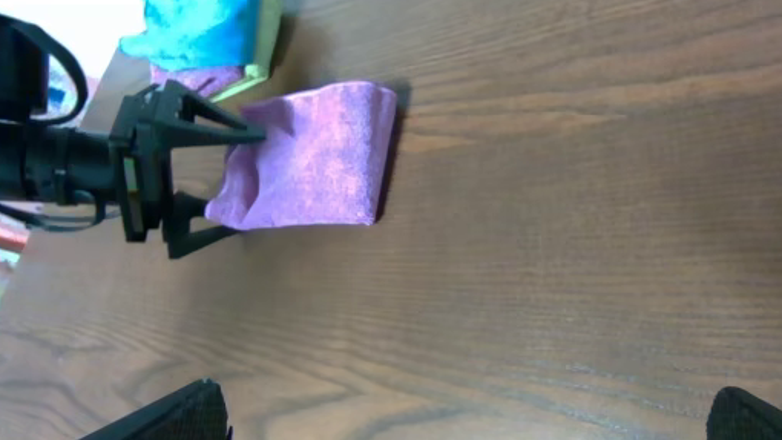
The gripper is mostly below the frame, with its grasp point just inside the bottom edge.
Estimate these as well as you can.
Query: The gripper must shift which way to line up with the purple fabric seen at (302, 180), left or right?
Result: For the purple fabric seen at (302, 180), it's left.
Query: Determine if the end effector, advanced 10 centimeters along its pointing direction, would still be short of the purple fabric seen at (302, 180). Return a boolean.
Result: true
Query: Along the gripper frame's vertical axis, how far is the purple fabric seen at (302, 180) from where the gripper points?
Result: Go 4.6 centimeters down.
